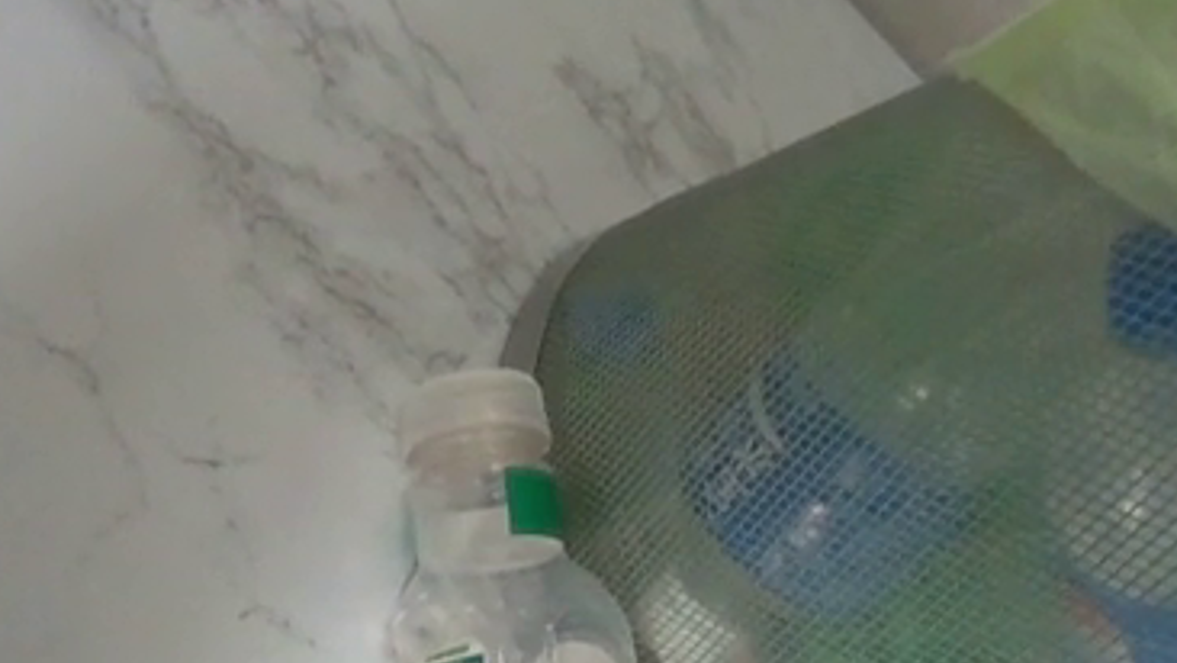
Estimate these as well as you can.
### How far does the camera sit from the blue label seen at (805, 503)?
Roughly 30.4 centimeters.

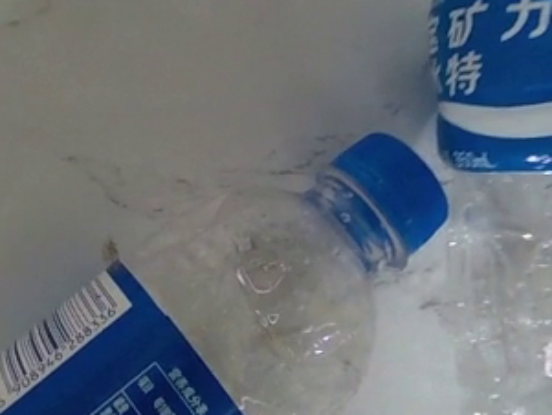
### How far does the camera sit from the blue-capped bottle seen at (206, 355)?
Roughly 14.1 centimeters.

